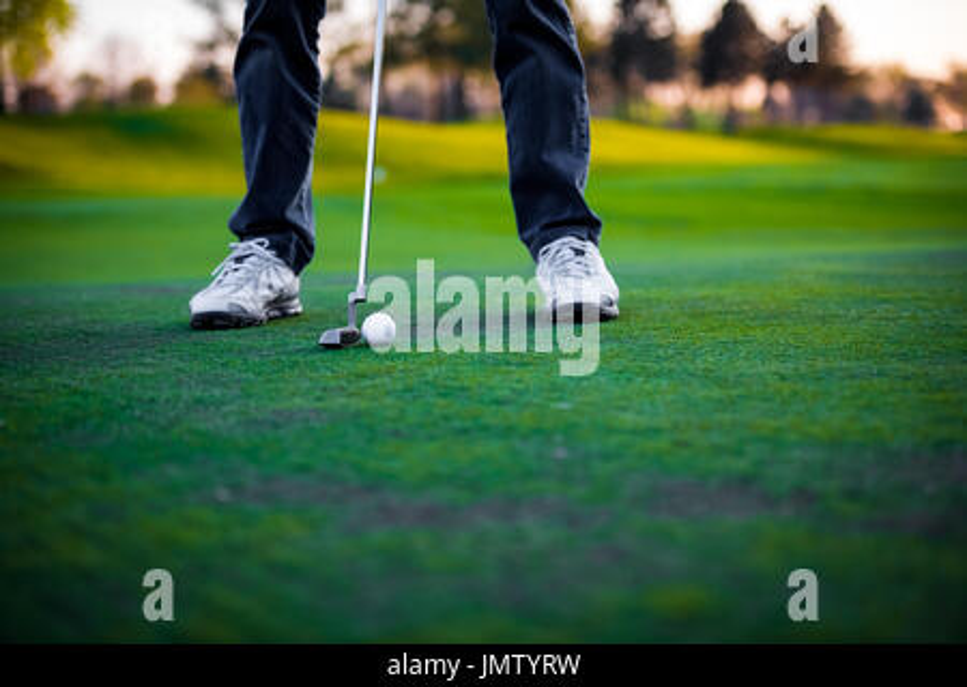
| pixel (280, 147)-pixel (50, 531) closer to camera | pixel (50, 531) |
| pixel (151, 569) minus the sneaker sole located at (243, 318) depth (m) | -0.79 |
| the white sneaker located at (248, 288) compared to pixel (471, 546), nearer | pixel (471, 546) |
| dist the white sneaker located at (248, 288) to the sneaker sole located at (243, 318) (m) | 0.05 |
